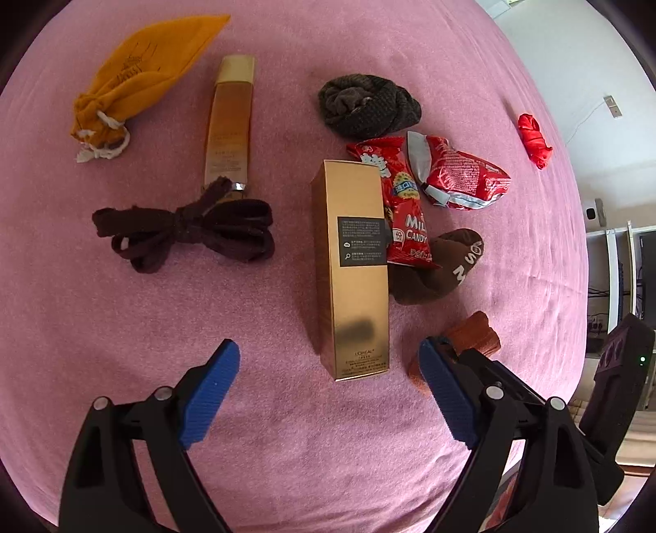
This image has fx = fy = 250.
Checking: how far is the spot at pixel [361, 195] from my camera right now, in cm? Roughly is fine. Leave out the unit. 13
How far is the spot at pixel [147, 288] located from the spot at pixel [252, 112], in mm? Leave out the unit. 142
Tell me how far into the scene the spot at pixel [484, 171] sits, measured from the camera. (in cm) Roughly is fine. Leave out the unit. 17
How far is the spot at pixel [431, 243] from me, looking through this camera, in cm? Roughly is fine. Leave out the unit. 16
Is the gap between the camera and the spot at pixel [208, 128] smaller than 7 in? Yes.
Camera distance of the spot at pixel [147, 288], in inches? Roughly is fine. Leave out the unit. 5
